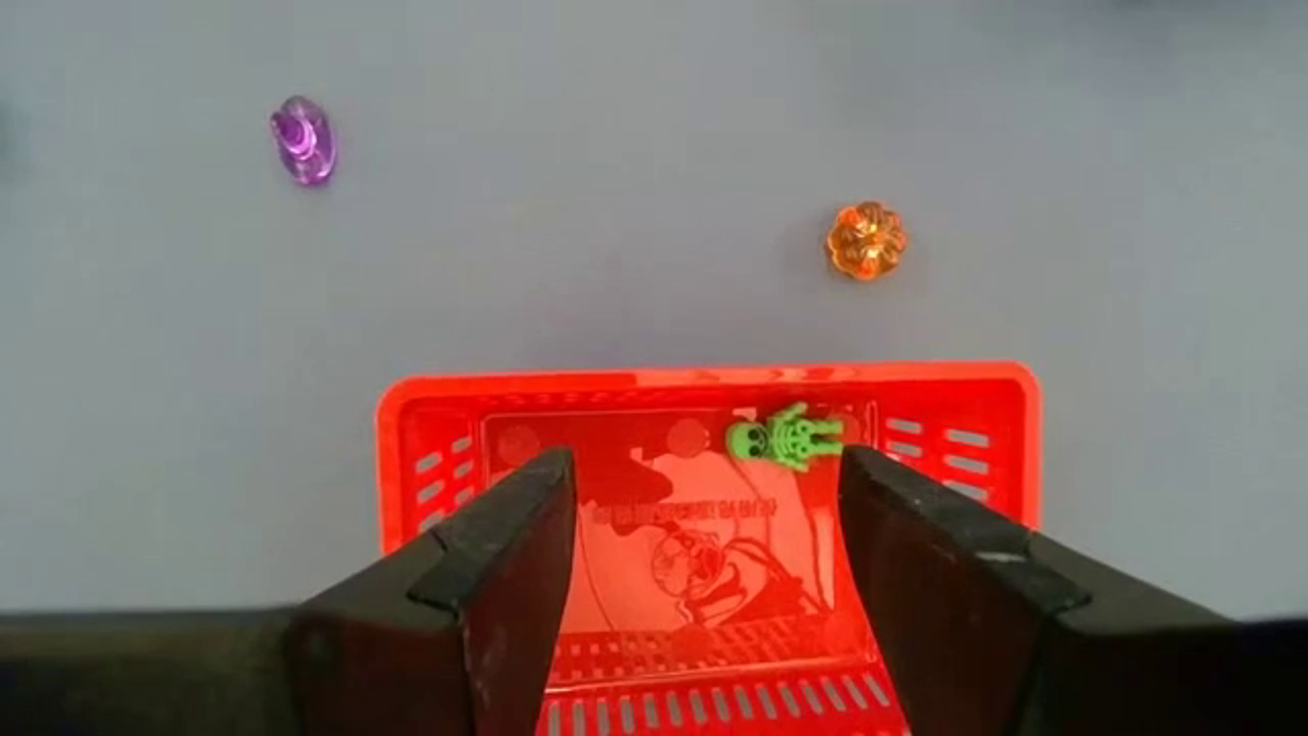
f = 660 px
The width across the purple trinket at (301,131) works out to 1.5 centimetres.
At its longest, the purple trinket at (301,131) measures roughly 2.3 centimetres.
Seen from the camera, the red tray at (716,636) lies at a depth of 20.6 centimetres.
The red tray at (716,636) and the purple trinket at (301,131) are 19.1 centimetres apart.
